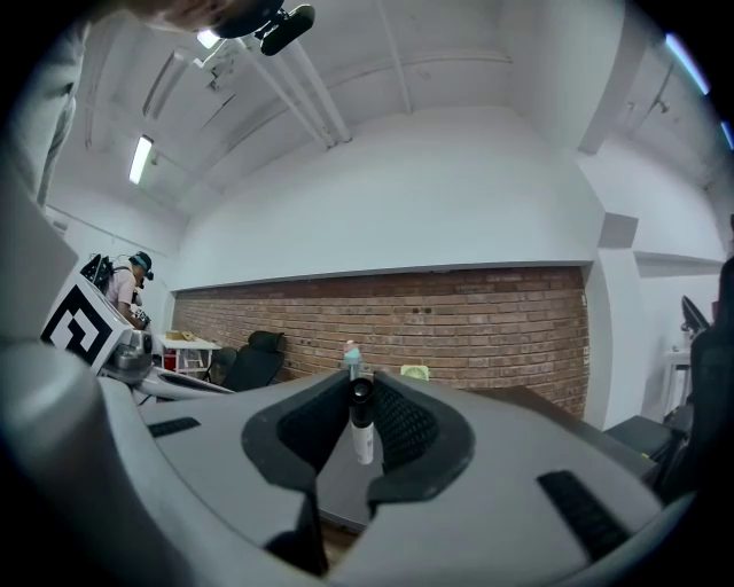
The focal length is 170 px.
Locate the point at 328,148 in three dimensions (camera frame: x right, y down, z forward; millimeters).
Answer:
(-388, -1477, 1491)

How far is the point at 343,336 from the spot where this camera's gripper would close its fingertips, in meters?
1.061

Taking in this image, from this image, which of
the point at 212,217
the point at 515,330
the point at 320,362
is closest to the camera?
the point at 515,330

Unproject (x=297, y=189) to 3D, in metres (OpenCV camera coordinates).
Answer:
(-0.653, -0.961, 1.463)

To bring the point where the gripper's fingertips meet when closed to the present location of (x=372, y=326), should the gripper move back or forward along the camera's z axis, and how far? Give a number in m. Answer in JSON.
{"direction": "forward", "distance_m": 0.968}

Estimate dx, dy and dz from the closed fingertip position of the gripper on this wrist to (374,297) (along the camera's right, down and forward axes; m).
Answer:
(0.062, -0.004, 1.005)

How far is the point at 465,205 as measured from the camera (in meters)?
0.896

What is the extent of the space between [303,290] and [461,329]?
114.2 centimetres

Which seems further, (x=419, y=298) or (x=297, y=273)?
(x=297, y=273)

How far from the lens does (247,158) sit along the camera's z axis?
1837mm

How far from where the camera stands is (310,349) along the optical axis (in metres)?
1.191

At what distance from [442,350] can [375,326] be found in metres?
0.420

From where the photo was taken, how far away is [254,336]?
122.7 centimetres

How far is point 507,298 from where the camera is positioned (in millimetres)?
830

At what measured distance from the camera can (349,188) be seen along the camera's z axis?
1.232 m

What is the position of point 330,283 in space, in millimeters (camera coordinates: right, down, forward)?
(-256, -46, 1250)

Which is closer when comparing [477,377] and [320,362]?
[477,377]

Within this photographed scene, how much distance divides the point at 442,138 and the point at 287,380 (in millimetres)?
2298

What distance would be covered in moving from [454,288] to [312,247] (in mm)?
995

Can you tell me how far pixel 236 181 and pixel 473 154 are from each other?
10.873 ft

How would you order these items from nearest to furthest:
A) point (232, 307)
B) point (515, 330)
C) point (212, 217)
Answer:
point (515, 330) → point (232, 307) → point (212, 217)

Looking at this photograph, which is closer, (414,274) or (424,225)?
(424,225)

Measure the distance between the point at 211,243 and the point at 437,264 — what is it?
9.504 ft

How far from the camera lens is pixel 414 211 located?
1.002 meters

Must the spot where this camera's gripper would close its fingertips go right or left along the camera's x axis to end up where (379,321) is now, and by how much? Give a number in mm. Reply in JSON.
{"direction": "right", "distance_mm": 89}

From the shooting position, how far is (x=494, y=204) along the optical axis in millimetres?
830

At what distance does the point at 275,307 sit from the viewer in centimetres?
139.3
